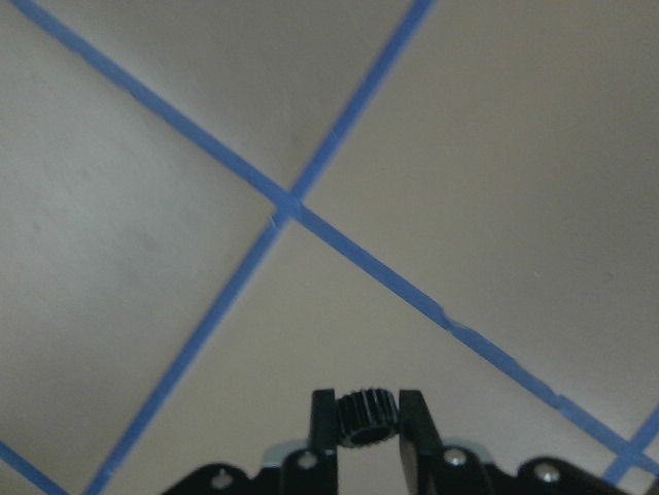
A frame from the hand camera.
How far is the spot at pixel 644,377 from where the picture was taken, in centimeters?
26.8
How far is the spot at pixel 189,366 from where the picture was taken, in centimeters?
29.5
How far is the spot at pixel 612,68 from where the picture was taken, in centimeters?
25.8
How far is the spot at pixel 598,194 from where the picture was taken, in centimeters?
26.4
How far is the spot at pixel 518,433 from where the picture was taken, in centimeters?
27.7
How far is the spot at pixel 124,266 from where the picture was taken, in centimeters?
29.4
